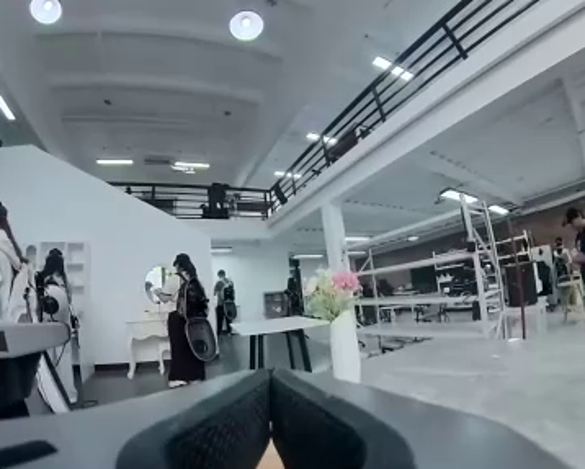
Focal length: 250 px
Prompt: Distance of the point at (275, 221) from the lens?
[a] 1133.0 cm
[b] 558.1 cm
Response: b

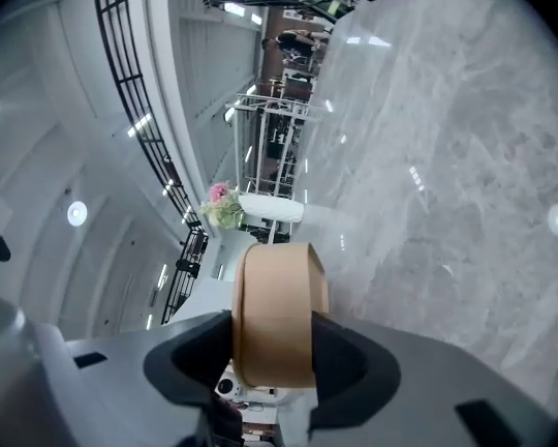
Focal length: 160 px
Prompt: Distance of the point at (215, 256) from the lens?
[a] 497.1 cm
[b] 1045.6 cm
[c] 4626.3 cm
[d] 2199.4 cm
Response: a

